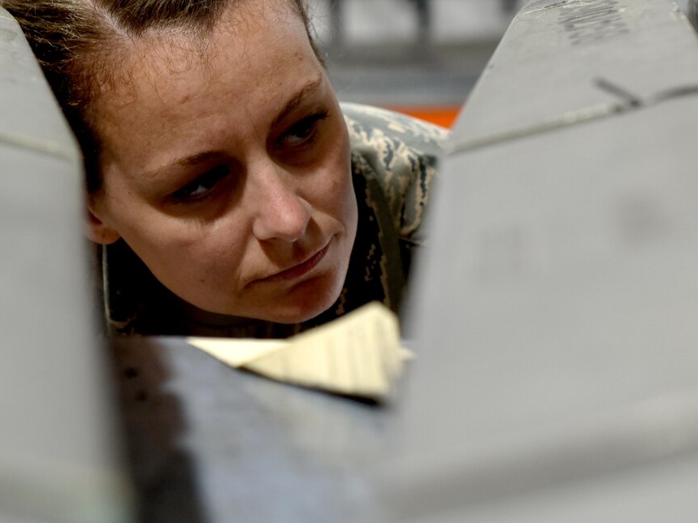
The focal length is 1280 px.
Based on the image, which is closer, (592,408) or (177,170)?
(592,408)

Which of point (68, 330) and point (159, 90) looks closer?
point (68, 330)

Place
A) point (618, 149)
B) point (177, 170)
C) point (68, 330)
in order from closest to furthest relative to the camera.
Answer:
point (68, 330) → point (618, 149) → point (177, 170)

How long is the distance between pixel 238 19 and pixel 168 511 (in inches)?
19.7

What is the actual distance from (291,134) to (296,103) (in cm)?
3

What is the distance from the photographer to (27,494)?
24cm

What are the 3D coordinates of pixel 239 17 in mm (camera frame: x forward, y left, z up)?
(790, 69, 153)

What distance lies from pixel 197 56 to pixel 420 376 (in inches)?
20.6

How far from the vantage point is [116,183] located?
31.9 inches

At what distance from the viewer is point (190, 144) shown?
76cm

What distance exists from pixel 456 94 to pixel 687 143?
1.69 m

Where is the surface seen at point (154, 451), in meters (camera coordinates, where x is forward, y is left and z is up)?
(0.37, 0.06, -0.05)

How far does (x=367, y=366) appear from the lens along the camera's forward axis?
406mm

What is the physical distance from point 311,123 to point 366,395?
43cm

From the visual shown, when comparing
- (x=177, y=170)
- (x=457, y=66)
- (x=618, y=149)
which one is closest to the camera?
(x=618, y=149)

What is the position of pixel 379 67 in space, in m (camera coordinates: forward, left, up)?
(2.51, -0.06, 0.38)

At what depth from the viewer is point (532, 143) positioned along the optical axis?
381 millimetres

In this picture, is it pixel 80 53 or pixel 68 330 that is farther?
pixel 80 53

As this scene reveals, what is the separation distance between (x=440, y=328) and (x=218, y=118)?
482 mm

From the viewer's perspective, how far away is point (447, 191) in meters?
0.37

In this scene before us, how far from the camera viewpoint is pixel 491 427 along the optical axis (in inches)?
10.1

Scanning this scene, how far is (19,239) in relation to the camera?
326 mm

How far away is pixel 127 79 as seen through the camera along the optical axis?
0.79 meters
